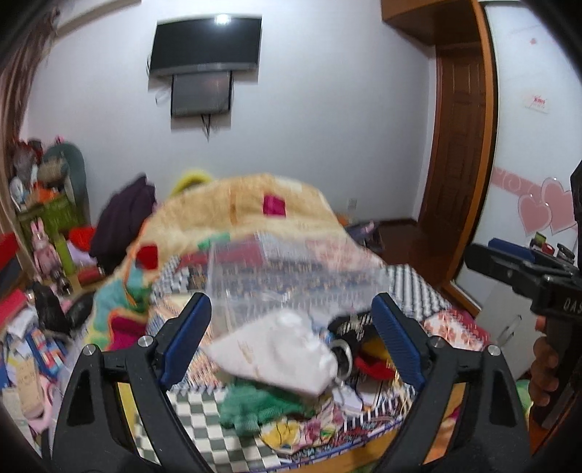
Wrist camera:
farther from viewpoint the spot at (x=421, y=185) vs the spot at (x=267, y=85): The spot at (x=421, y=185).
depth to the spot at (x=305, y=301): 0.26 m.
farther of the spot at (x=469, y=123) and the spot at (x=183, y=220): The spot at (x=469, y=123).
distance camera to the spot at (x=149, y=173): 1.29 m.
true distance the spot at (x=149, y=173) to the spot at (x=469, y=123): 2.61 m.
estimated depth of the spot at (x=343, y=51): 1.28 m.
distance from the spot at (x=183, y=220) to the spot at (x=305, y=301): 0.60 m.
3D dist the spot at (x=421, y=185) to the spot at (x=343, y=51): 1.54 m.
